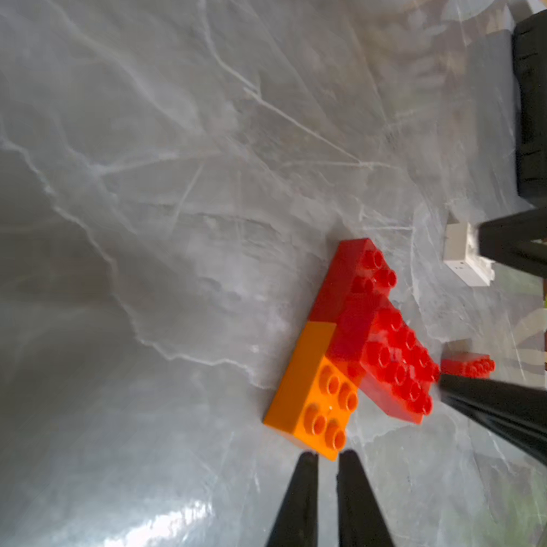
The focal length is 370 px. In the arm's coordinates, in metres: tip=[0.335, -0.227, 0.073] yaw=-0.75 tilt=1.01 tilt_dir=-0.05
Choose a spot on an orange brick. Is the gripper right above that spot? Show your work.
Orange brick: pixel (316, 398)
Spot straight below the gripper: (196, 427)
Error right in the picture ≈ 0.045 m
Error up in the picture ≈ 0.005 m
Picture right, in the arm's axes = (cos(yaw), sin(yaw)) = (cos(-0.75), sin(-0.75)) = (0.732, -0.682)
Picture up, in the arm's axes = (-sin(yaw), cos(yaw)) = (0.682, 0.732)
Move = error right * picture right + error up * picture up = 0.045 * (0.732, -0.682) + 0.005 * (0.682, 0.732) = (0.036, -0.027) m
Goal = tip + move = (0.335, -0.227) + (0.036, -0.027) = (0.371, -0.254) m
Distance to move = sqrt(0.036^2 + (-0.027)^2) = 0.045 m
Lined up (within 0.02 m)? 0.045 >= 0.02, so no
